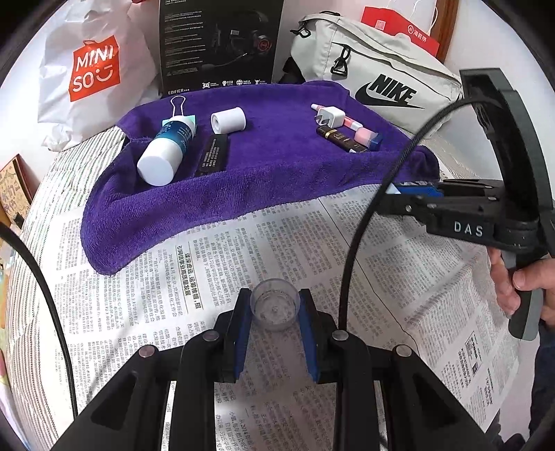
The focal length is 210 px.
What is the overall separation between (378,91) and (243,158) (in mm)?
303

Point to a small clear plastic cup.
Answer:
[276, 311]

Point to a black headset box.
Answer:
(222, 45)

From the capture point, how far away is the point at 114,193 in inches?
4.56

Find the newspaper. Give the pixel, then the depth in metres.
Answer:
(215, 278), 0.132 metres

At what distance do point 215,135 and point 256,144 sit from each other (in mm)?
45

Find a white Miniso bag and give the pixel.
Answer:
(94, 69)

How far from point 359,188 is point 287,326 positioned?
151 mm

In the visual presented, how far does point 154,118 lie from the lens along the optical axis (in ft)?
0.705

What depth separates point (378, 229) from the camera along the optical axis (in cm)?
17.0

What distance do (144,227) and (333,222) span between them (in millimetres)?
143

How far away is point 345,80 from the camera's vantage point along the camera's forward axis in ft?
0.931

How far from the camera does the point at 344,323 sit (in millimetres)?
113

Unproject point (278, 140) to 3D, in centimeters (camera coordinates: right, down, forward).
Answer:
(0.5, -11.3, 22.0)

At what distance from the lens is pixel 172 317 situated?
11.3cm

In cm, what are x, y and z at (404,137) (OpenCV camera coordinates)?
(17.4, -13.8, 22.2)

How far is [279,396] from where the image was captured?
3.62 inches

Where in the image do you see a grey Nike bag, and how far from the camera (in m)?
[378, 73], 0.257 m

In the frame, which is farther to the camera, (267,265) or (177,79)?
(177,79)

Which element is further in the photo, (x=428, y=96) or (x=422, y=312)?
(x=428, y=96)

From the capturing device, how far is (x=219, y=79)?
0.981 ft
